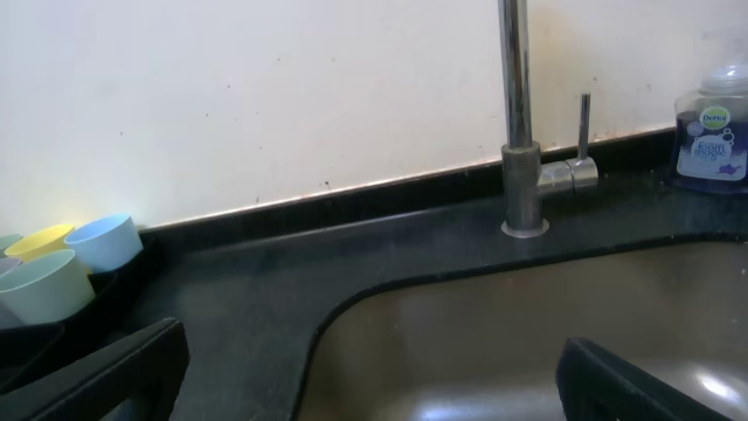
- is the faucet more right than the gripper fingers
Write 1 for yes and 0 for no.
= 1
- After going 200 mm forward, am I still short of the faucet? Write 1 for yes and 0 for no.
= 1
